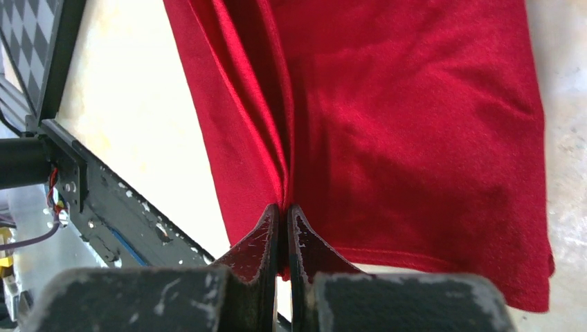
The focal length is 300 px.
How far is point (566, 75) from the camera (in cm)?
9.6
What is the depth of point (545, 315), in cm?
11.0
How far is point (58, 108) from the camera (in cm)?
37.9
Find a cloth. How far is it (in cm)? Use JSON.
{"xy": [367, 98], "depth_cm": 13.4}
